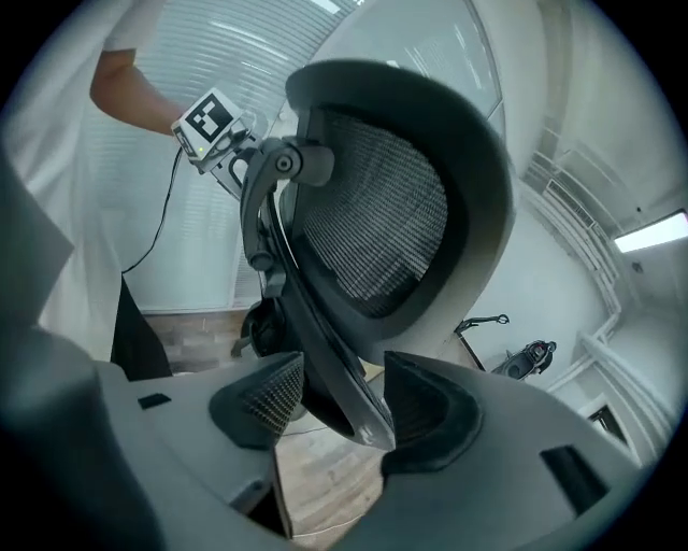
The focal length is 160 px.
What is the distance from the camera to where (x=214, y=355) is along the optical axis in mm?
776

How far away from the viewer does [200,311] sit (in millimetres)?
872

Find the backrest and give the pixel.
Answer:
(398, 205)

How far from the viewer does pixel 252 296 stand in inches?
41.40

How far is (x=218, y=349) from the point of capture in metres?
0.816

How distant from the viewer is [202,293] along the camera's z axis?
0.811m
